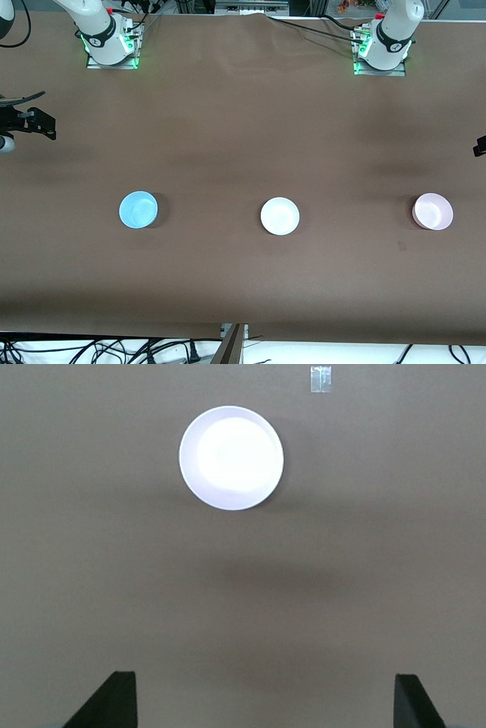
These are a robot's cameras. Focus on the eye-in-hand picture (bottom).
Tell me if the pink bowl @ (230, 458) is wider than 6 cm. Write 1 for yes and 0 for no.
Answer:
1
What is the distance between the camera and the pink bowl @ (230, 458)? Report lengths in centimeters.
Answer:
roughly 53.6 cm
